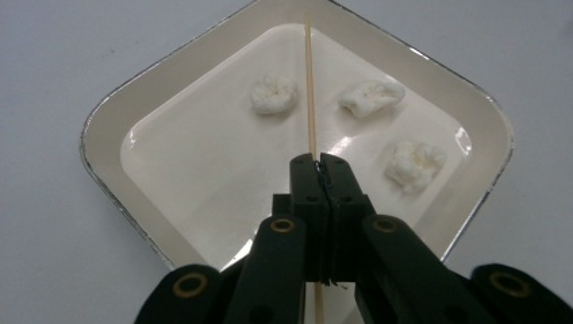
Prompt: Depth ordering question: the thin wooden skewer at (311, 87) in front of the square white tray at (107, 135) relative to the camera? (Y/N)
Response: N.

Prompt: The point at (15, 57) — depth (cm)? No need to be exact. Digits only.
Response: 16

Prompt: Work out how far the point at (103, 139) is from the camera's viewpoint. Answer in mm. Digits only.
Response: 129

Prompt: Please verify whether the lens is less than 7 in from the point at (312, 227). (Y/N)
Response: Y.

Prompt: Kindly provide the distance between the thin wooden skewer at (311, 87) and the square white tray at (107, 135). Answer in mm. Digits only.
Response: 102

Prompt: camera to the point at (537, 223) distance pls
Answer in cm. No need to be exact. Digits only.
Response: 13

